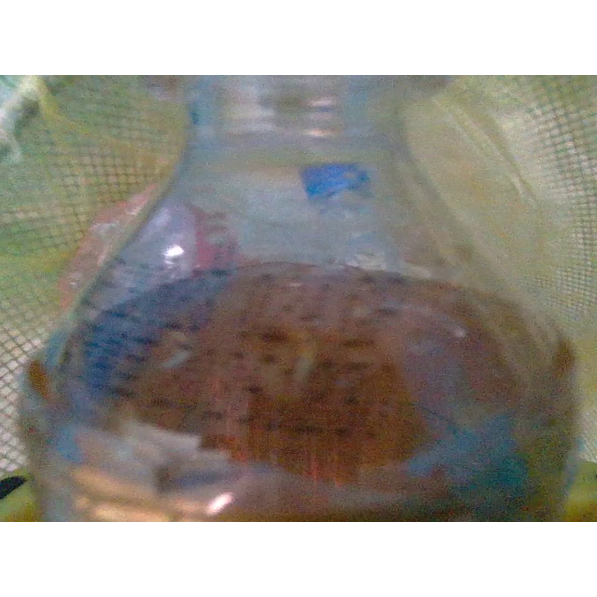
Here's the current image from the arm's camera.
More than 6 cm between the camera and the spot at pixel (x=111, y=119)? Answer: Yes.
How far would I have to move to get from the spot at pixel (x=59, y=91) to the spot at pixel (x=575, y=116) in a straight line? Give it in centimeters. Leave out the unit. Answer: 15.2
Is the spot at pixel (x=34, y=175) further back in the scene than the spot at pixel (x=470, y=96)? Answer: No.
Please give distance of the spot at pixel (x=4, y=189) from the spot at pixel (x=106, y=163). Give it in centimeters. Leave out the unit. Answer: 2.8
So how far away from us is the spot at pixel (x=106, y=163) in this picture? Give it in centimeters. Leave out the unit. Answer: 11.3
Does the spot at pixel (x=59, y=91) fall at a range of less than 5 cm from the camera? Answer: No.
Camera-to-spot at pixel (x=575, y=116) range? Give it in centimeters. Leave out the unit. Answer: 11.5
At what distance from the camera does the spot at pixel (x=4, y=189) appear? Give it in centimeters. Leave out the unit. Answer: 9.7
